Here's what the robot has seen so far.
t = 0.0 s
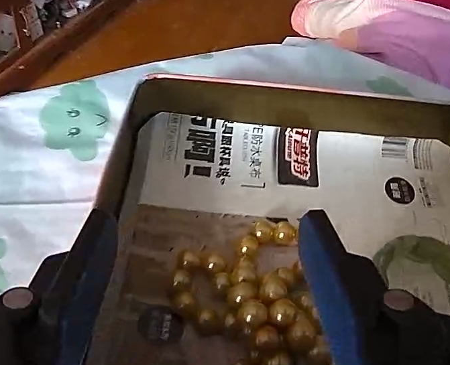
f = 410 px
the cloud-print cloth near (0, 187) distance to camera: 198 mm.
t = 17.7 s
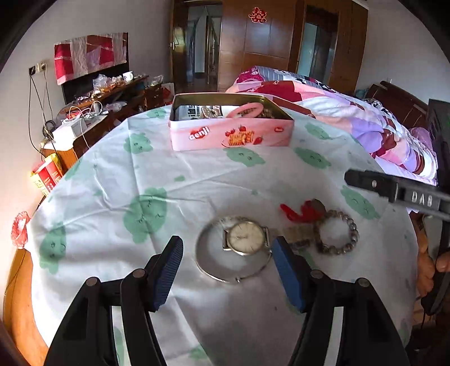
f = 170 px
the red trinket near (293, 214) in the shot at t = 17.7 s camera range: 174 mm.
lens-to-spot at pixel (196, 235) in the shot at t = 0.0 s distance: 199 mm.
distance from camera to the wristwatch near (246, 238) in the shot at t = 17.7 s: 144 mm.
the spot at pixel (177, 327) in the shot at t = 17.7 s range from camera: 91 mm.
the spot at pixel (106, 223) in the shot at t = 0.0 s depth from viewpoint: 109 mm.
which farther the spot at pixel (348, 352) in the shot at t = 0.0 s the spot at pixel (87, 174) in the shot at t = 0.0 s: The spot at pixel (87, 174) in the shot at t = 0.0 s.
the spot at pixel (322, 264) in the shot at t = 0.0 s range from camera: 101 mm.
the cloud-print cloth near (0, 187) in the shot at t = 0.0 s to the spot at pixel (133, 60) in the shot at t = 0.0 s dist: 1250 mm.
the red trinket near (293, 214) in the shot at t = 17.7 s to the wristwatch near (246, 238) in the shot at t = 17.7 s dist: 64 mm.
